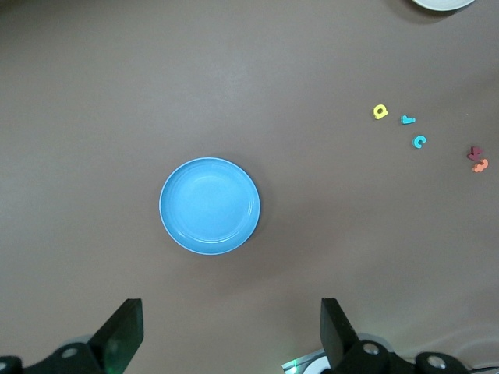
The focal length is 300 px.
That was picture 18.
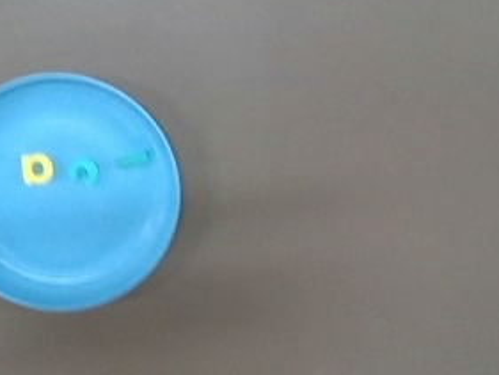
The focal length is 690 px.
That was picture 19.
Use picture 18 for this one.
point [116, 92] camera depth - 57cm
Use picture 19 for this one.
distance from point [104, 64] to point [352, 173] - 23cm
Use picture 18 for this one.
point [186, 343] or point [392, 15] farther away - point [186, 343]
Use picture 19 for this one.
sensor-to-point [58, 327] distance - 60cm
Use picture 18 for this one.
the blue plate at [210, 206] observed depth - 61cm
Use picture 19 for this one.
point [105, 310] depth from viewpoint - 60cm
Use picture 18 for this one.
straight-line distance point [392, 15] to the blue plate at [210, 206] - 50cm
